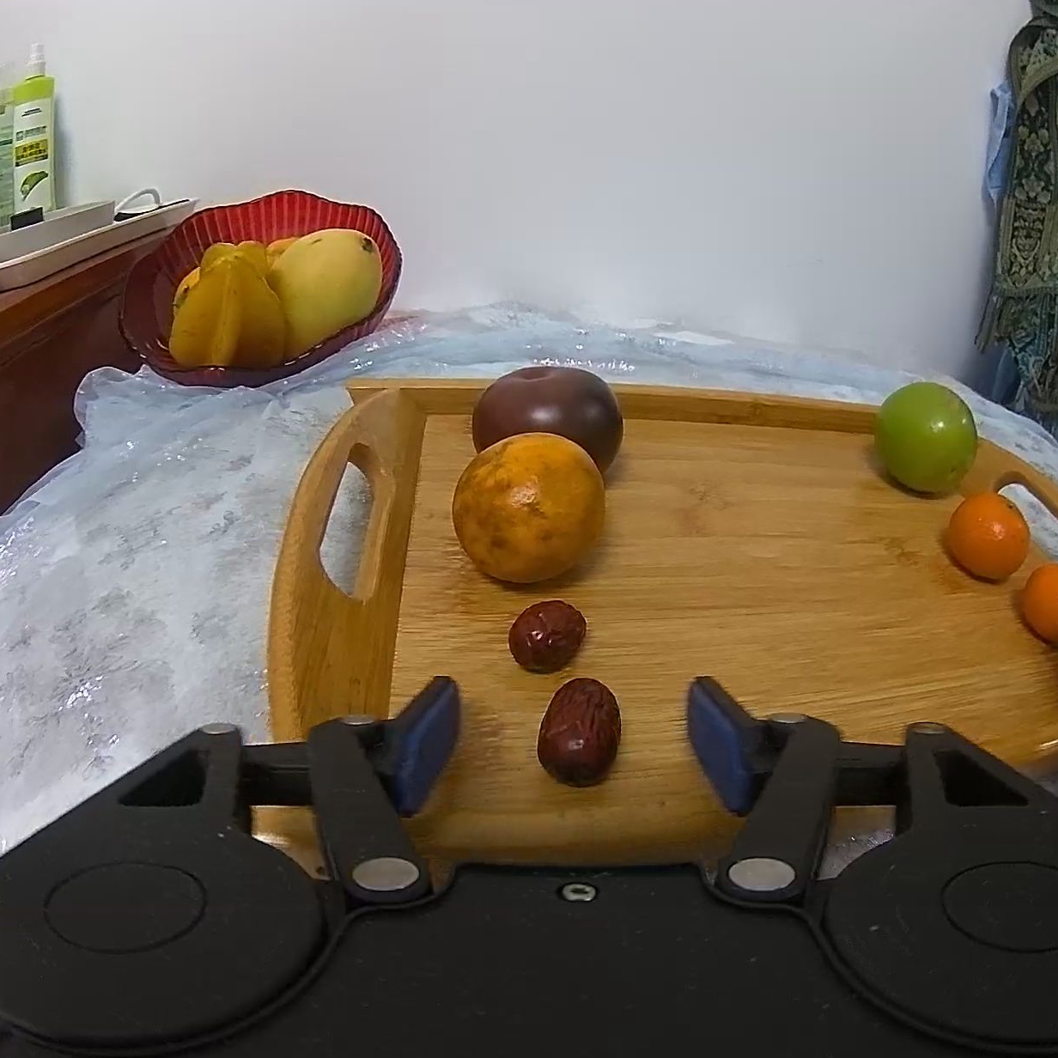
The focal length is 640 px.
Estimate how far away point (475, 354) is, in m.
0.41
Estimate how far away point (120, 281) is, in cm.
38.6
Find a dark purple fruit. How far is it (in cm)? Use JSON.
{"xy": [573, 404], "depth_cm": 26.0}
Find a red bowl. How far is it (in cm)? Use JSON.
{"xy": [282, 215], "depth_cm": 45.3}
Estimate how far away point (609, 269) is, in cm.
64.2
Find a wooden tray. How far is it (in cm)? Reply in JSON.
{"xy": [759, 556], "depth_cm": 25.6}
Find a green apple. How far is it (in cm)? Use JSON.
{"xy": [926, 428], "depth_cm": 29.0}
